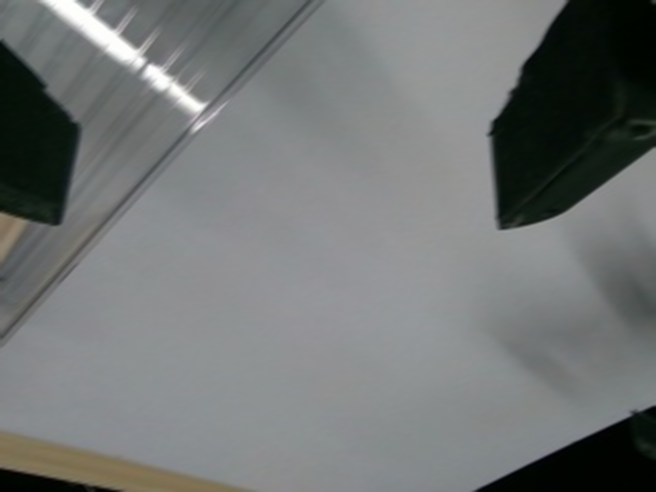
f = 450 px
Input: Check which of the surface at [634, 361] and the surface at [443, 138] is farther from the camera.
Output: the surface at [634, 361]
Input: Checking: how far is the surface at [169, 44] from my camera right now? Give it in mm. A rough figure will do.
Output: 175 millimetres
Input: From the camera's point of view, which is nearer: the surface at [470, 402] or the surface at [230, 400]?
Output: the surface at [230, 400]
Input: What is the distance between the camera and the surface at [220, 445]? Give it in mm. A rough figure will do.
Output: 376 millimetres
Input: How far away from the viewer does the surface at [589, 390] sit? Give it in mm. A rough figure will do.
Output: 434 millimetres
